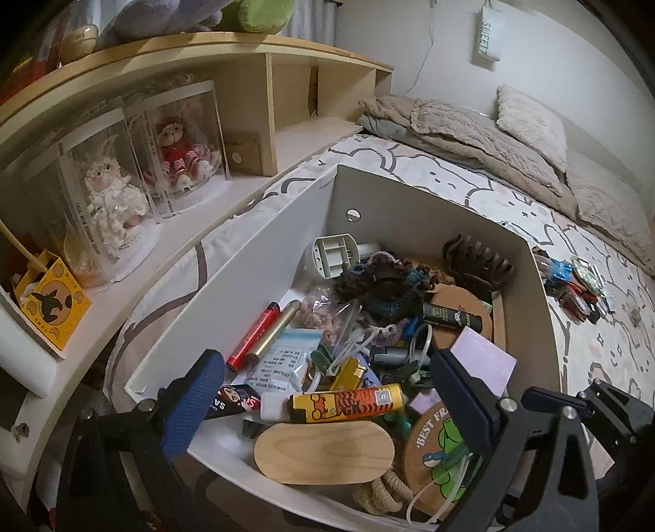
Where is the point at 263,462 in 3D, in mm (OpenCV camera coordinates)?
(-41, 119, 131)

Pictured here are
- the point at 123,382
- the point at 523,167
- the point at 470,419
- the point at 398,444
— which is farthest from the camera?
the point at 523,167

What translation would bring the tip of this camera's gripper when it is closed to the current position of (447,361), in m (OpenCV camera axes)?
(0.052, -0.001, -0.037)

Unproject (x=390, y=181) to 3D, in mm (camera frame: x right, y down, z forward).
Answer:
(78, -117, 275)

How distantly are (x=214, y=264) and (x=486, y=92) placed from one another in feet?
4.543

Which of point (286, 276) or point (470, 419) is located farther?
point (286, 276)

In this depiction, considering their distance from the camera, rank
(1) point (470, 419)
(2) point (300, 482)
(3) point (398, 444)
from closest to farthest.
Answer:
1. (1) point (470, 419)
2. (2) point (300, 482)
3. (3) point (398, 444)

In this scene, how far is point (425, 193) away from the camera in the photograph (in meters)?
0.265

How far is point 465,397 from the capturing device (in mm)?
74

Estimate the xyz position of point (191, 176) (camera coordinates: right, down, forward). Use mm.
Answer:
(-234, -183, 370)

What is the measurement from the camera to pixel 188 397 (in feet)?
0.246

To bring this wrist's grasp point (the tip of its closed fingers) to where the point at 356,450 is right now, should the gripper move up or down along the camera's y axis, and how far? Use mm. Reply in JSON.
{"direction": "down", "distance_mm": 73}

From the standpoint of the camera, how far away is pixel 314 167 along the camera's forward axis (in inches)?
20.34

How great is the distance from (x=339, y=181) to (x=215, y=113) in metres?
0.266

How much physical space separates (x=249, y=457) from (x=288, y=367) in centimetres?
8.8

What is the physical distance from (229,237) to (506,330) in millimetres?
386

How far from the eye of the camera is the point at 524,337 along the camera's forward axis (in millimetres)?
187

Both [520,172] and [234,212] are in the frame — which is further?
[520,172]

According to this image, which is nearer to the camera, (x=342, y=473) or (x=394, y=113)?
(x=342, y=473)

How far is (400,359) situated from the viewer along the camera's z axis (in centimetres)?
20.3

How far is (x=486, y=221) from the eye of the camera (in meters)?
0.249

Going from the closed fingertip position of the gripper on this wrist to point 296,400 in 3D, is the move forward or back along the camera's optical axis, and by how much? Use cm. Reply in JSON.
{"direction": "forward", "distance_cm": 2.6}

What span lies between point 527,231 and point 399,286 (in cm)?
54.9

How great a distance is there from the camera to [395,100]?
77.9 cm

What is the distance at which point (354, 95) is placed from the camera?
81.8 cm

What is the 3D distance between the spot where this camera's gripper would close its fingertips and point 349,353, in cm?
8.6

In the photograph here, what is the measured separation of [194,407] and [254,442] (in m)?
0.130
